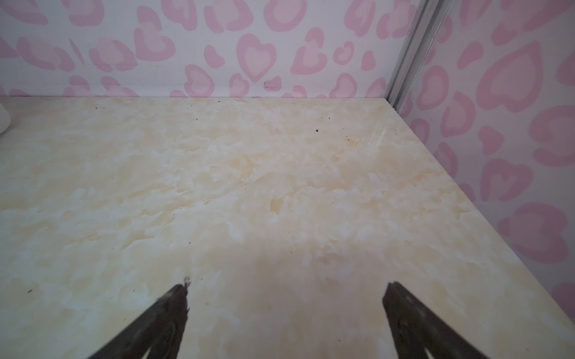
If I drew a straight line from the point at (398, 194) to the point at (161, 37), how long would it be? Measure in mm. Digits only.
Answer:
441
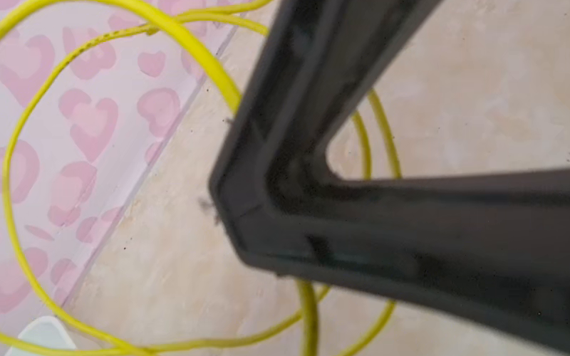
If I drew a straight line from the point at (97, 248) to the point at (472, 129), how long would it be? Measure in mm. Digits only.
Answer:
446
